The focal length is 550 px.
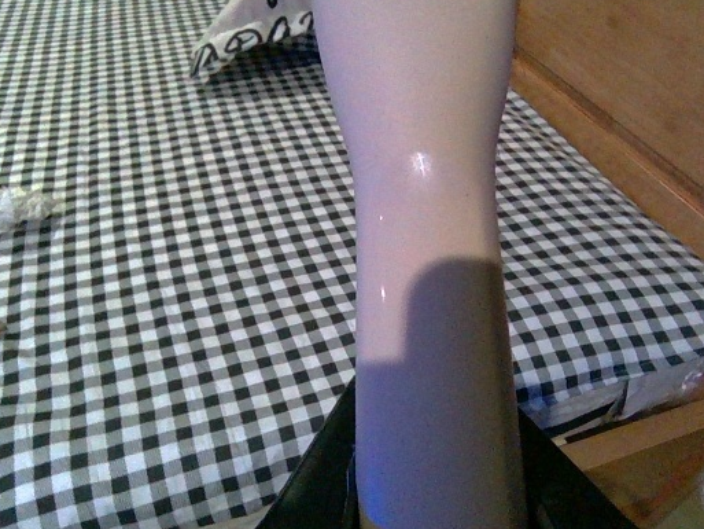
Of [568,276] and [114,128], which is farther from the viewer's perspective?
[114,128]

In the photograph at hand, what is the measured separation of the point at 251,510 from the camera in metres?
0.352

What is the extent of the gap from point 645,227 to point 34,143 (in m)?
0.652

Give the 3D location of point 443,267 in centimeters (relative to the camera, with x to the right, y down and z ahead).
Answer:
(1.3, 0.0, 7.6)

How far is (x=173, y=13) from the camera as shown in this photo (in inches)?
35.65

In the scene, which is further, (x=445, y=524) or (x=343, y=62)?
(x=343, y=62)

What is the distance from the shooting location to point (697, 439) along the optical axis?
1.631ft

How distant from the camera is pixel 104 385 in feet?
1.266

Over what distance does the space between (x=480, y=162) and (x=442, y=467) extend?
45mm

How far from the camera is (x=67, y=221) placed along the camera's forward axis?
20.25 inches

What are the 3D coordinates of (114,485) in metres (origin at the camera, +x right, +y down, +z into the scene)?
(-0.145, 0.136, 0.337)

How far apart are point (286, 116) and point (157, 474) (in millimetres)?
446

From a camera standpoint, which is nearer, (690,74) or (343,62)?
(343,62)

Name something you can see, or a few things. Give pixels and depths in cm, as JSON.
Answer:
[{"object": "pale brush handle", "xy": [417, 146], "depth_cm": 8.2}, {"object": "trash", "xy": [2, 204], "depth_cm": 47.3}]

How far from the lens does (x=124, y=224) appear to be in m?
0.512

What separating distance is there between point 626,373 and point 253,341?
291 mm

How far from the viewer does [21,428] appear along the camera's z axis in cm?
35.7

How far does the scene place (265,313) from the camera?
0.433 metres
